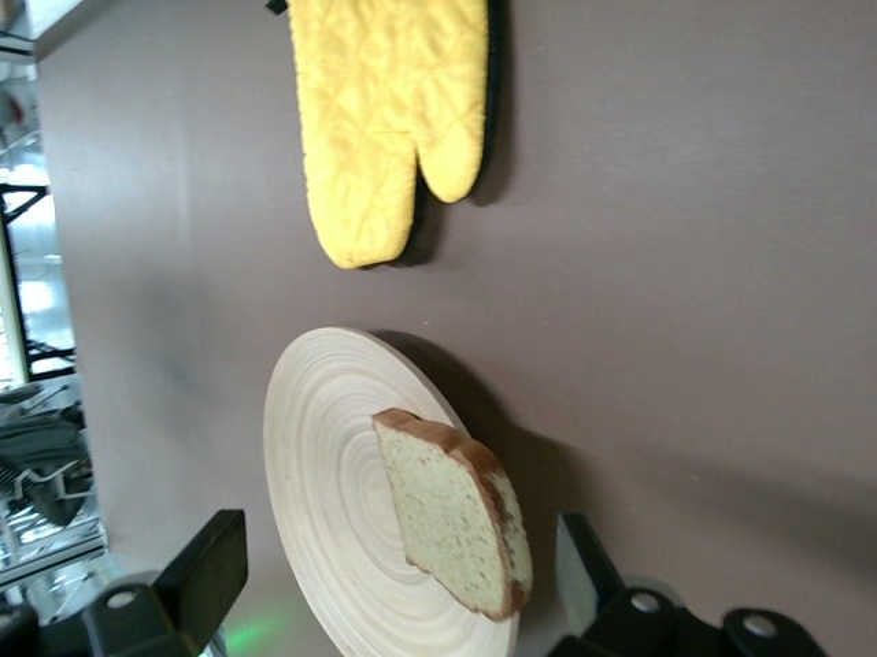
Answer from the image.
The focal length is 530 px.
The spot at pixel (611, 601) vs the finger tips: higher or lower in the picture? Lower.
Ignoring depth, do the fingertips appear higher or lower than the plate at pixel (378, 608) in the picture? Higher.
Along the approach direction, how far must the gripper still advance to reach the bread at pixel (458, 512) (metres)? 0.124 metres.
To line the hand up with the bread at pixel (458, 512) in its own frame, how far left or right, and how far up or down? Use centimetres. Right: 2.1 centimetres, then down: 5.6 centimetres.
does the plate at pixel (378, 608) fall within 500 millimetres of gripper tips Yes.
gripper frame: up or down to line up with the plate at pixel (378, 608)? Down.
